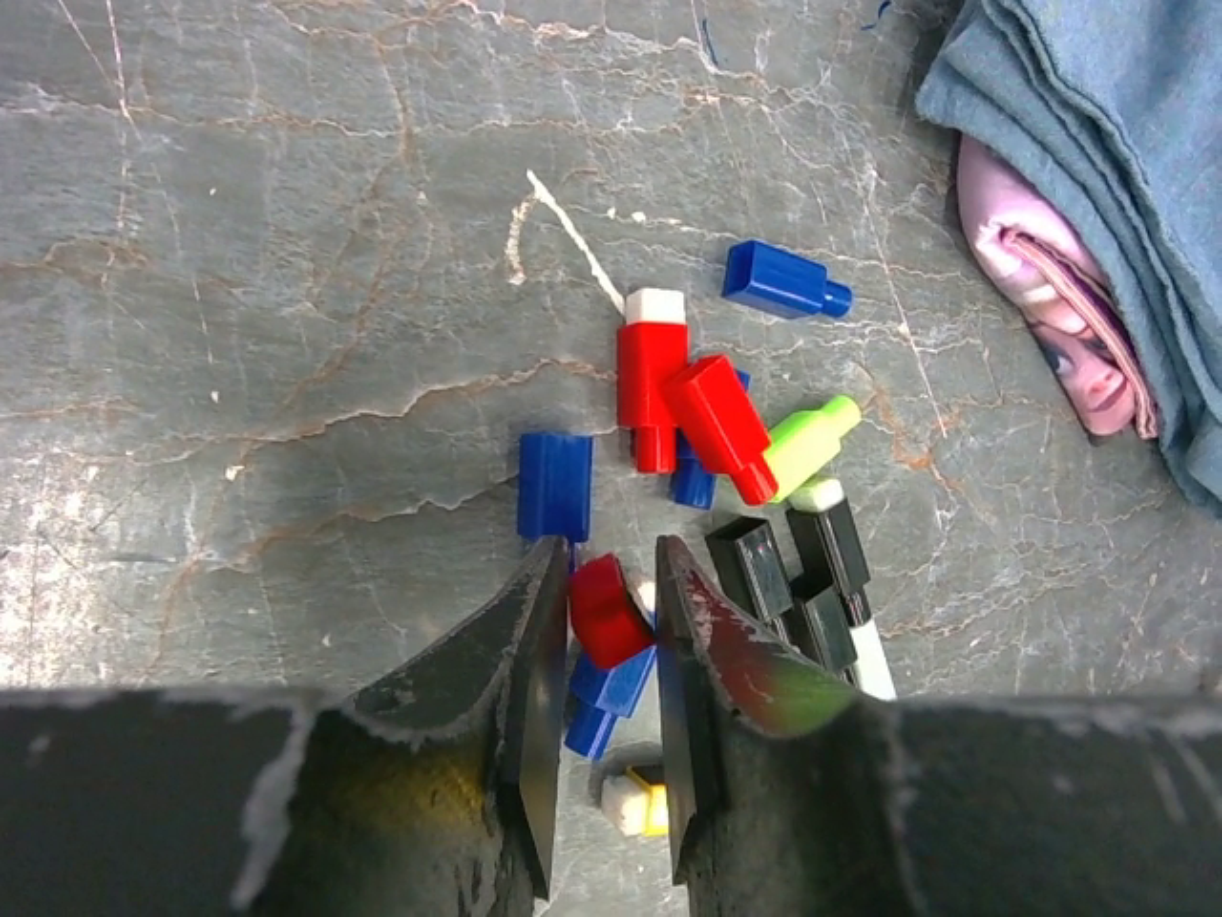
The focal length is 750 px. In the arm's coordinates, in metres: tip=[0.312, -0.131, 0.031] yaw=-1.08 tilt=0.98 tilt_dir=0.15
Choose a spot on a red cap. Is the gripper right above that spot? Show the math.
Red cap: at (608, 608)
Where the gripper would land: (610, 553)
Gap right in the image ~ -0.005 m
Gap up in the image ~ -0.009 m
Image right, in the arm's axes = (cos(yaw), sin(yaw)) = (cos(-1.08), sin(-1.08)) = (0.471, -0.882)
Image up, in the arm's axes = (-sin(yaw), cos(yaw)) = (0.882, 0.471)
Move = gap right * image right + gap up * image up = -0.005 * (0.471, -0.882) + (-0.009) * (0.882, 0.471) = (-0.010, 0.000) m
Goal = tip + move = (0.312, -0.131) + (-0.010, 0.000) = (0.302, -0.131) m
Length of the move = sqrt((-0.010)**2 + 0.000**2) = 0.010 m
Lined up (within 0.02 m)? 0.010 < 0.02, so yes
